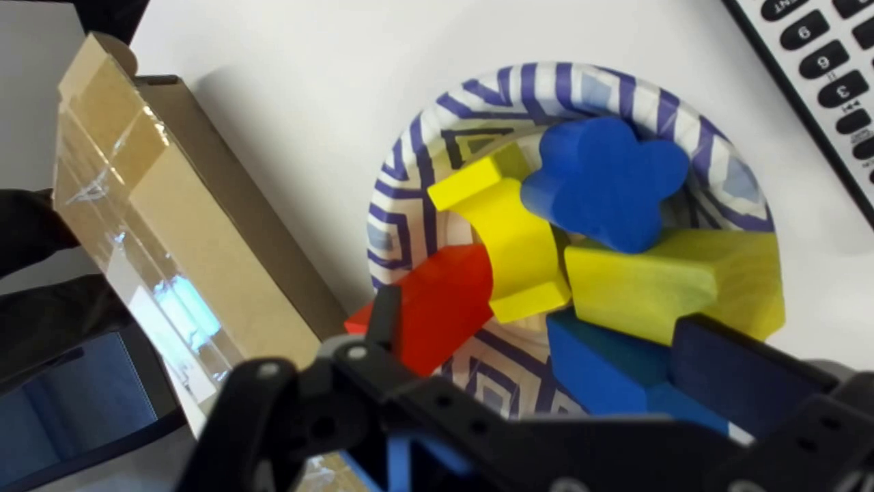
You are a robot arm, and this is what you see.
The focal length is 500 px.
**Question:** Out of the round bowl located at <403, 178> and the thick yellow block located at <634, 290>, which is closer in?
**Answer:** the thick yellow block

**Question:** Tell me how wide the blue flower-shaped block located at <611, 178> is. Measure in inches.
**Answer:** 1.6 inches

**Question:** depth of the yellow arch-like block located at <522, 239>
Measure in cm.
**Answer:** 18.7 centimeters

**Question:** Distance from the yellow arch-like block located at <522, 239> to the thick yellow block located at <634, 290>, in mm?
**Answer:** 46 millimeters

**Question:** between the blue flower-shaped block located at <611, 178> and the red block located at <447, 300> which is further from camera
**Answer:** the red block

